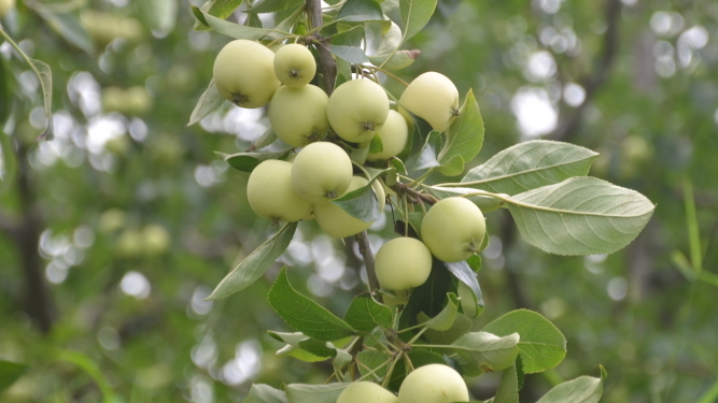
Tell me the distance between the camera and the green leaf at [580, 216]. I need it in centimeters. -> 56.8
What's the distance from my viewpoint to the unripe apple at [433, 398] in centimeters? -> 51.5
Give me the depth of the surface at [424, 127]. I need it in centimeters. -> 59.7
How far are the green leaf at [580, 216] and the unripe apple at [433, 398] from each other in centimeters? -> 11.7
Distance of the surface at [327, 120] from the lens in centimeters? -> 56.4
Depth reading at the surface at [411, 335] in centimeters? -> 57.0
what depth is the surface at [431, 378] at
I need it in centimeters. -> 52.0
